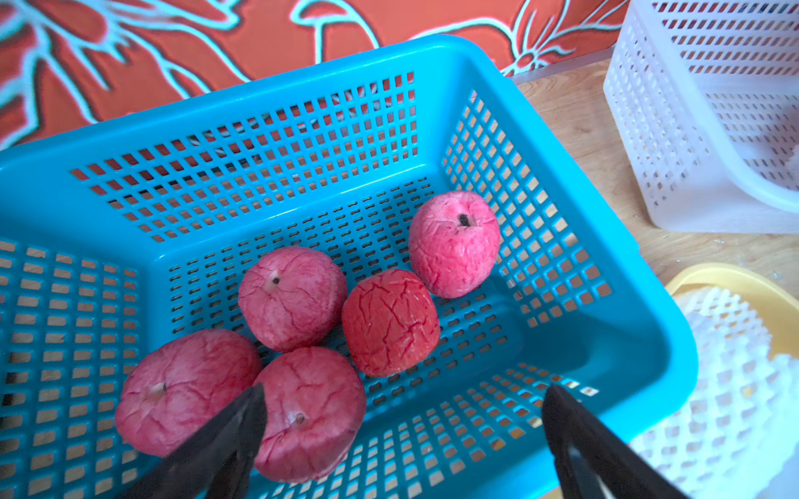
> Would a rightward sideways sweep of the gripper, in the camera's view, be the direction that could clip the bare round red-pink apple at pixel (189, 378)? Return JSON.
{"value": "no"}
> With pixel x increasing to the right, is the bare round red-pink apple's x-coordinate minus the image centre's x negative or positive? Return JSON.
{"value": "negative"}
